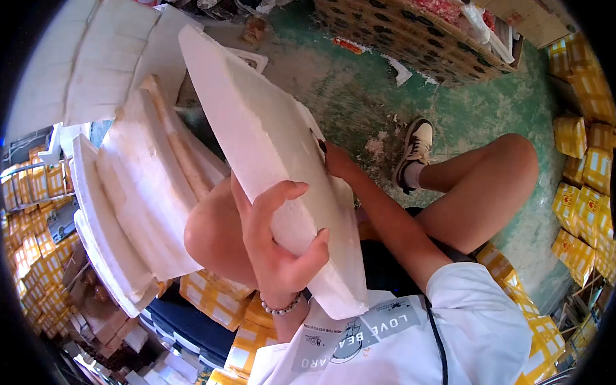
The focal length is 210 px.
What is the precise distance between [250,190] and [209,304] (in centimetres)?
118.7

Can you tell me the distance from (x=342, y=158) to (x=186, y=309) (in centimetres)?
138.3

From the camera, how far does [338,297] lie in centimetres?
21.9

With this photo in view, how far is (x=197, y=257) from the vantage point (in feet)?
1.045

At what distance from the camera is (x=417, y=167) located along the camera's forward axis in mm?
589

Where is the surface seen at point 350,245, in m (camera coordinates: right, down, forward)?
(0.082, 0.101, 0.379)

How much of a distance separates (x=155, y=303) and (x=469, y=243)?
1.607 m

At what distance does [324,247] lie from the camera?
0.195 metres

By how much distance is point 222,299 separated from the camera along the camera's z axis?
97.1cm

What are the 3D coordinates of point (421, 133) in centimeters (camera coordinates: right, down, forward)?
(39.1, -20.6, 61.0)

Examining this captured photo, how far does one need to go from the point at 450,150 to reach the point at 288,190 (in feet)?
2.549

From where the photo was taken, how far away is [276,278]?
0.194m

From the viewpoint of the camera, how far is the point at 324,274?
0.212m

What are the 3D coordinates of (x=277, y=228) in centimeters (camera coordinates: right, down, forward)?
(-3.0, 3.6, 20.3)

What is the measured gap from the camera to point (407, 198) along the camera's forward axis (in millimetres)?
753

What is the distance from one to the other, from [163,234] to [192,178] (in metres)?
0.209

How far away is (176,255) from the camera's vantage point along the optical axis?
526 mm

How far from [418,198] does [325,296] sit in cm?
68.0

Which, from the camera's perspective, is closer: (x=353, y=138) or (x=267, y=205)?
(x=267, y=205)
